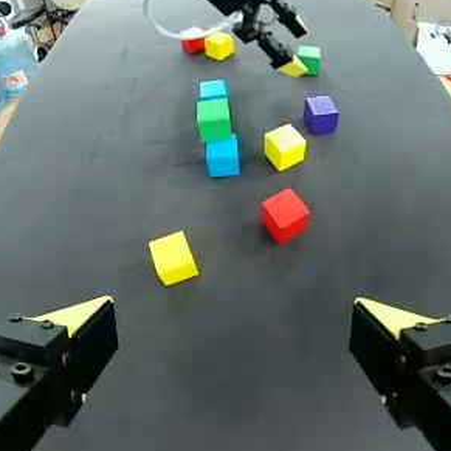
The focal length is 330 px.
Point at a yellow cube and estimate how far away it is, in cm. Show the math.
Position in the image: (171, 250)
Opposite edges: (165, 236), (180, 281)
Size in the image = √((180 - 165)² + (281 - 236)²) = 47 px
Actual size ≈ 4.0 cm
Distance from the camera = focal length × actual size / size in the image = 330 × 4.0 / 47 = 28.1 cm
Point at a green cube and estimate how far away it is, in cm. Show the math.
Position in the image: (214, 110)
Opposite edges: (211, 99), (216, 139)
Size in the image = √((216 - 211)² + (139 - 99)²) = 40 px
Actual size ≈ 4.0 cm
Distance from the camera = focal length × actual size / size in the image = 330 × 4.0 / 40 = 33.0 cm
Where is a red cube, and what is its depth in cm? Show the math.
Position in the image: (284, 211)
Opposite edges: (271, 196), (298, 234)
Size in the image = √((298 - 271)² + (234 - 196)²) = 47 px
Actual size ≈ 4.0 cm
Distance from the camera = focal length × actual size / size in the image = 330 × 4.0 / 47 = 28.1 cm
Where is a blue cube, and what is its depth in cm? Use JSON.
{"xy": [222, 152], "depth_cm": 31.2}
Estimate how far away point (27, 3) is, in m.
2.23
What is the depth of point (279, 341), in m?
0.23
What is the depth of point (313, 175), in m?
0.33
